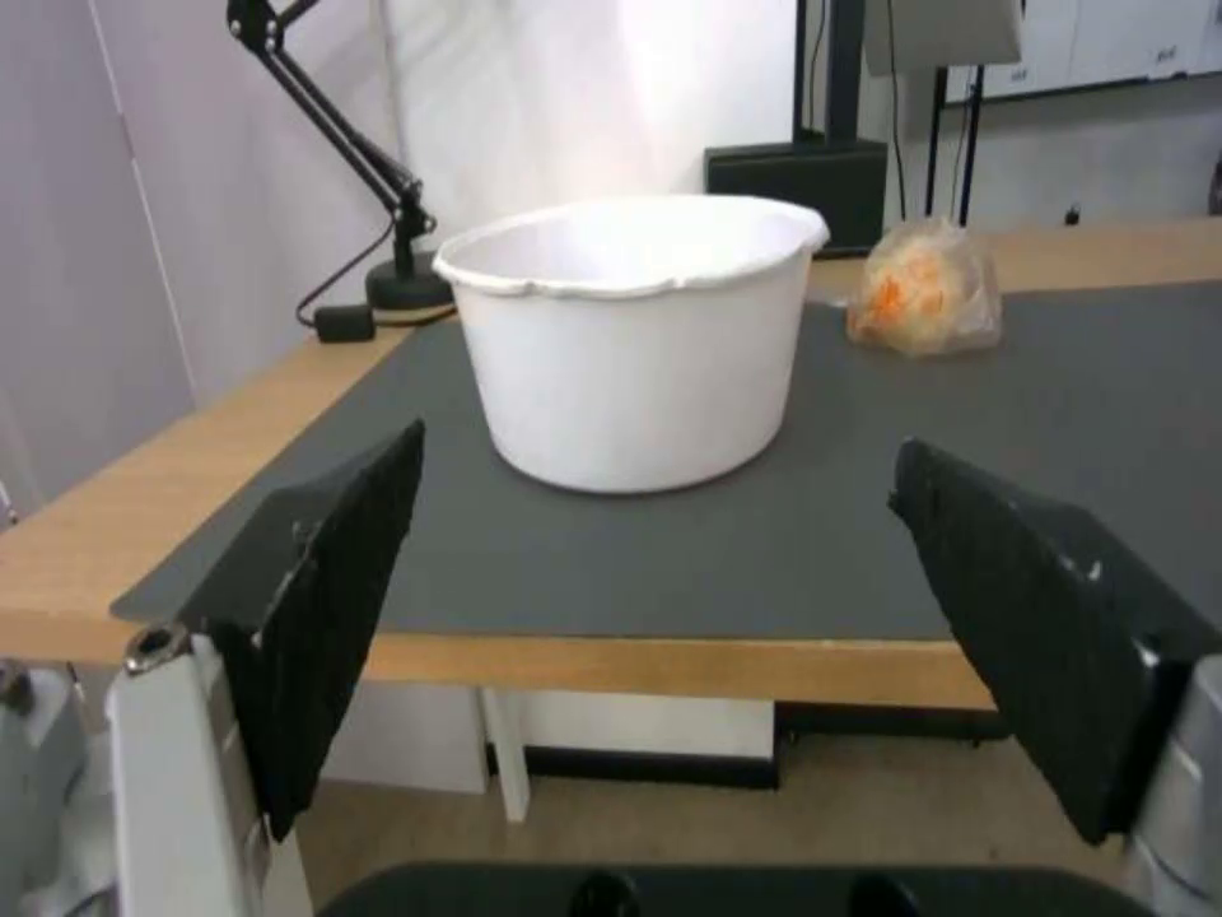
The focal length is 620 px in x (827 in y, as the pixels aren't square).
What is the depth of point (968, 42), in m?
1.615
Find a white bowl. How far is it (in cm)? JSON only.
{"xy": [630, 322], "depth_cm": 28.7}
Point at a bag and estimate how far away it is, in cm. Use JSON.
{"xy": [927, 297], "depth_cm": 43.7}
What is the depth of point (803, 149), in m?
0.694
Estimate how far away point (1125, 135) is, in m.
2.570
